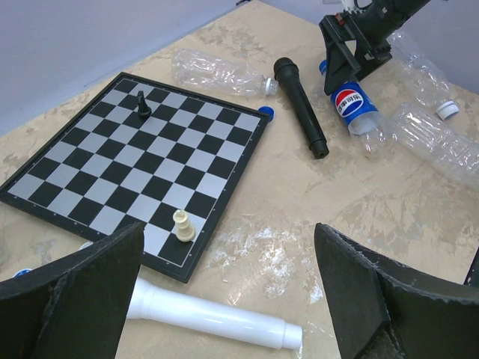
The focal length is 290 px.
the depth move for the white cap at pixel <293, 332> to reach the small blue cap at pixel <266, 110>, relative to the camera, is farther
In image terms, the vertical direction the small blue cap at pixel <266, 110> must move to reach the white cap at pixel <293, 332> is down.
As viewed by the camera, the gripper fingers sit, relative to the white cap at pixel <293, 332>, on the left.
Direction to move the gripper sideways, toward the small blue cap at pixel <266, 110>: right.
